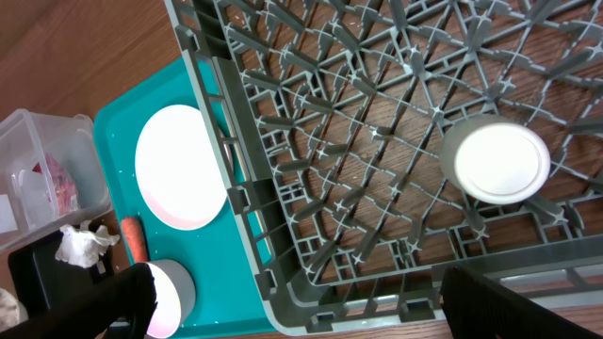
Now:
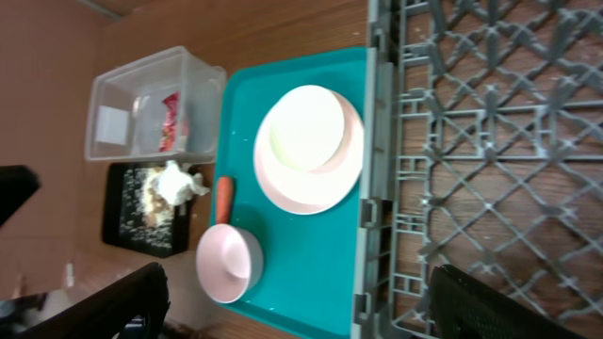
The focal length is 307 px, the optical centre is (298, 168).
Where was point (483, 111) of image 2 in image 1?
[307, 71]
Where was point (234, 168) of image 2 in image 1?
[133, 205]
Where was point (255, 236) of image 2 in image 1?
[177, 262]
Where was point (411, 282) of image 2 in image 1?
[314, 241]
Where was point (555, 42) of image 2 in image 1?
out of view
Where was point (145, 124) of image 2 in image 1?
[33, 199]
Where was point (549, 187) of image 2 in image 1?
[382, 115]
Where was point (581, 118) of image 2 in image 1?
[375, 50]
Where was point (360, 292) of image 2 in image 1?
[258, 271]
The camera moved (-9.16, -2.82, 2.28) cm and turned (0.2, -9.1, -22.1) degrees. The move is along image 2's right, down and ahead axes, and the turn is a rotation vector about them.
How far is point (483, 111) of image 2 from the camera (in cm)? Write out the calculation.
Match in image 1: (307, 71)
Lens distortion: small
With the camera's turn undone = (307, 71) rotated by (-0.2, 9.1, 22.1) degrees = (392, 90)
Shift in x = 392 - 483 = -91 px
Pixels from centre = 392 - 298 = 94 px
Depth = (focal length · move right - pixels from centre · move ahead) / shift = (307 · (-9.16) - 94 · 2.28) / (-91) = (-2812.12 - 214.32) / (-91) = -3026.44 / (-91) = 33.3 cm
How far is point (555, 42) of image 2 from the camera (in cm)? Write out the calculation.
Match in image 1: out of view, so can't triangulate
Depth by eye ≈ 29.5 cm
